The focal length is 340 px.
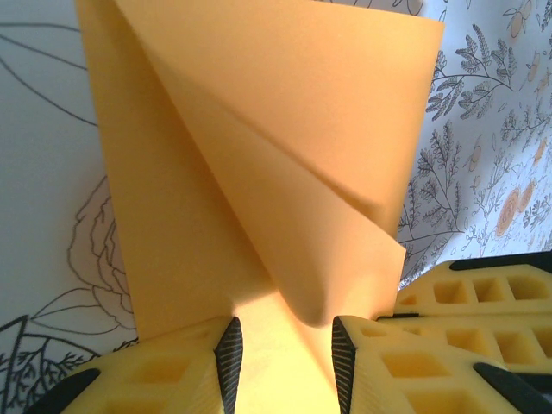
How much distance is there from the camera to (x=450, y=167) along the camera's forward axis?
156 mm

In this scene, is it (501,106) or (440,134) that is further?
(501,106)

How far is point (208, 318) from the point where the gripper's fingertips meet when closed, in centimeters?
2.2

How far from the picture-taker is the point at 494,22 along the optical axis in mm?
139

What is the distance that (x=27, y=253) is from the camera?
56 mm

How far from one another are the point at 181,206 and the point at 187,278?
0.060 feet

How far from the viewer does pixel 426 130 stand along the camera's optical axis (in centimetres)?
13.0

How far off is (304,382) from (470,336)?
61mm

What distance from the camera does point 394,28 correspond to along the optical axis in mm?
95

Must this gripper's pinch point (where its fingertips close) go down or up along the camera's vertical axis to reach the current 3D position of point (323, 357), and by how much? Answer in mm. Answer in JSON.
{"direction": "down", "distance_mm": 22}

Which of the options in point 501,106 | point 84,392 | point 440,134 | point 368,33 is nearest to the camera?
point 84,392

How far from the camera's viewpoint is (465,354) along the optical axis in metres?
0.066

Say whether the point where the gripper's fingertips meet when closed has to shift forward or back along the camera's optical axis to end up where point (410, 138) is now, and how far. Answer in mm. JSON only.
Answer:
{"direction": "forward", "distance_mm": 27}

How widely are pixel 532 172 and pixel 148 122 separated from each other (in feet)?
0.973

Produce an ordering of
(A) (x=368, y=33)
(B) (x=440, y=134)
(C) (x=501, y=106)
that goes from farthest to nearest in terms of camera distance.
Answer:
1. (C) (x=501, y=106)
2. (B) (x=440, y=134)
3. (A) (x=368, y=33)

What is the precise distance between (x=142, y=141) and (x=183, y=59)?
0.056 ft

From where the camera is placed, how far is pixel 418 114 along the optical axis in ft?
0.393

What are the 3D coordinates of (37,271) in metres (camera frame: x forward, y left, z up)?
(0.058, 0.042, -0.011)

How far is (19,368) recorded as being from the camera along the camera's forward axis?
0.061 m

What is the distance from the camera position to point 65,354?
65mm

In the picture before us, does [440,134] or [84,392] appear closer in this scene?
[84,392]

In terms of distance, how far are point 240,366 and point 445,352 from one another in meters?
0.059

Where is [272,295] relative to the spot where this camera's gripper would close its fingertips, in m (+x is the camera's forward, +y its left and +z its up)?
(0.006, 0.004, 0.008)

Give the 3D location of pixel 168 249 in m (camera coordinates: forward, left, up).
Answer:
(0.073, 0.024, -0.009)

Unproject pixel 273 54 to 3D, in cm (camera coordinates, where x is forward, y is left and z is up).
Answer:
(7.3, 0.1, 3.3)

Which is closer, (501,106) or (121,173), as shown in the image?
(121,173)

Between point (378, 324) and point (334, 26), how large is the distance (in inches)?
2.89
